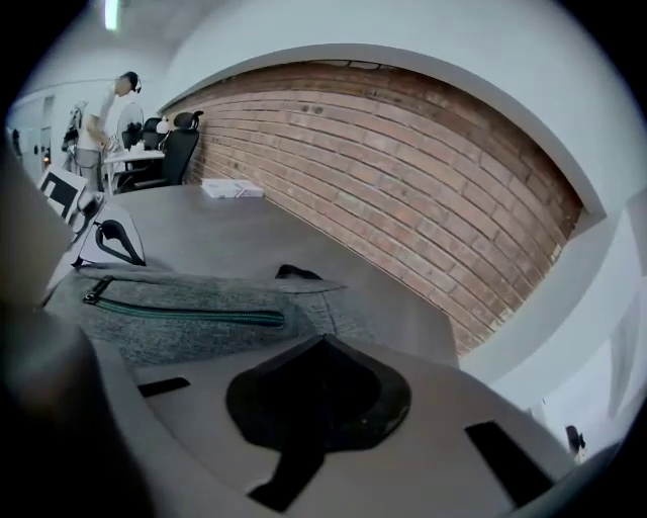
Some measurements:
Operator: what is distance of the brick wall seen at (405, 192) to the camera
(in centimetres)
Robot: About 43.0 cm from the camera.
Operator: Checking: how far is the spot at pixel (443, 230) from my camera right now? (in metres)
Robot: Its depth is about 0.409 m.
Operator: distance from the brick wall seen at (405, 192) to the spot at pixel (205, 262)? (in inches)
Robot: Looks like 22.4 in.
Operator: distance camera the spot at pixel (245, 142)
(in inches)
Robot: It's about 25.9 in away.
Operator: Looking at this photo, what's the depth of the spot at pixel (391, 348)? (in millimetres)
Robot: 269 mm, roughly.
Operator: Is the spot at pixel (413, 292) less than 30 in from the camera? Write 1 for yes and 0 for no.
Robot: 1
